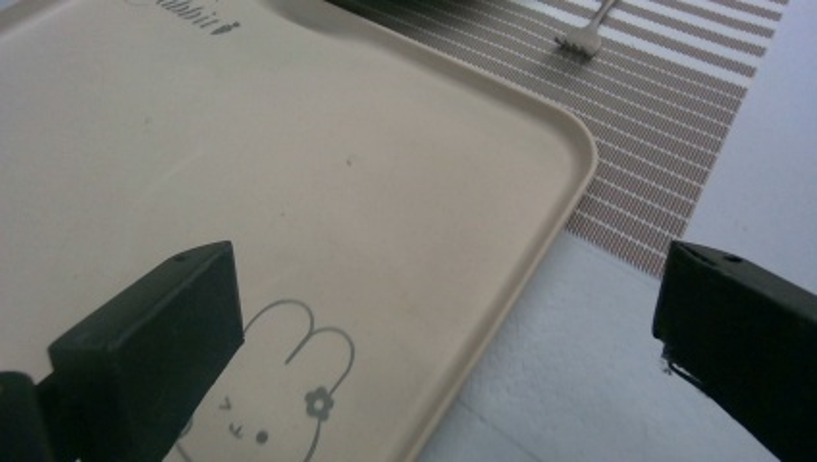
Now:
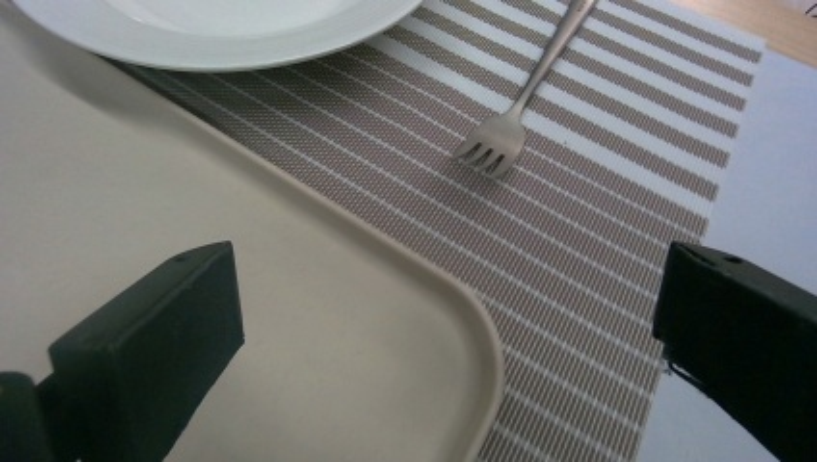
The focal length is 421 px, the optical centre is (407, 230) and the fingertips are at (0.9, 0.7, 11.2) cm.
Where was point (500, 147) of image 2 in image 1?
[583, 47]
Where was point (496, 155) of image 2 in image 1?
[580, 52]
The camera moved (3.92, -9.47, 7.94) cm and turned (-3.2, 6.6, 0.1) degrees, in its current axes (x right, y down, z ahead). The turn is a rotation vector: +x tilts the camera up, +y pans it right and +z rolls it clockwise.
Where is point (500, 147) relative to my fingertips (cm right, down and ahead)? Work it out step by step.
Match in image 1: (583, 47)
Lens distortion: small
Corrected for the turn = (583, 47) rotated by (3.2, -6.6, -0.1) degrees = (532, 26)
Parallax in y = 26 - 147 = -121 px
Pixels from centre = 26 - 230 = -204 px
Depth = (focal length * move down - pixels from centre * move ahead) / parallax = (421 * (-9.47) - (-204) * 7.94) / (-121) = (-3986.87 - (-1619.76)) / (-121) = -2367.11 / (-121) = 19.6 cm
Right of the camera = (x - centre x) * depth / focal length = (500 - 407) * 19.6 / 421 = 4.3 cm
Down from the camera = (y - centre y) * depth / focal length = (147 - 230) * 19.6 / 421 = -3.9 cm
Offset = (right, down, depth) - fingertips = (4.3, -3.9, 19.6) - (0.9, 0.7, 11.2) = (3.4, -4.6, 8.4) cm
Between the fingers? no
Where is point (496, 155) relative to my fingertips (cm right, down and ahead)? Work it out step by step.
Match in image 1: (580, 52)
Lens distortion: small
Corrected for the turn = (580, 52) rotated by (3.2, -6.6, -0.1) degrees = (529, 31)
Parallax in y = 31 - 155 = -124 px
Pixels from centre = 31 - 230 = -199 px
Depth = (focal length * move down - pixels from centre * move ahead) / parallax = (421 * (-9.47) - (-199) * 7.94) / (-124) = (-3986.87 - (-1580.06)) / (-124) = -2406.81 / (-124) = 19.4 cm
Right of the camera = (x - centre x) * depth / focal length = (496 - 407) * 19.4 / 421 = 4.1 cm
Down from the camera = (y - centre y) * depth / focal length = (155 - 230) * 19.4 / 421 = -3.5 cm
Offset = (right, down, depth) - fingertips = (4.1, -3.5, 19.4) - (0.9, 0.7, 11.2) = (3.2, -4.2, 8.2) cm
Between the fingers? no
